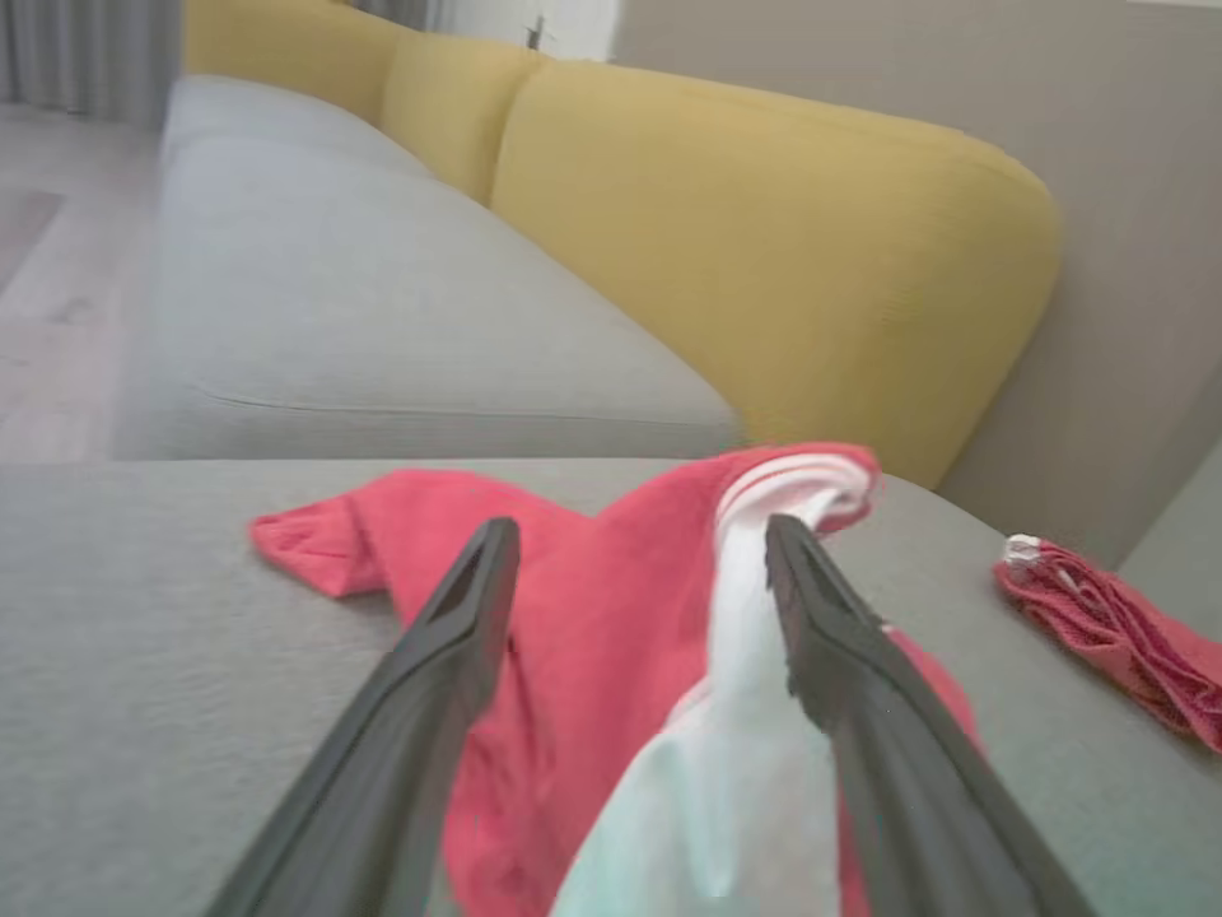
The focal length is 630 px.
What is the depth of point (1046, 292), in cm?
72.3
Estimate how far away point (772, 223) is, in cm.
73.1
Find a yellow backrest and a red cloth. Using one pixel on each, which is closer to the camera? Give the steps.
Yellow backrest: pixel (816, 237), depth ≈ 68.1 cm
Red cloth: pixel (1189, 676), depth ≈ 31.9 cm
Comparison: 31.9 < 68.1
Closer: red cloth
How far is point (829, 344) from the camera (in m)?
0.671
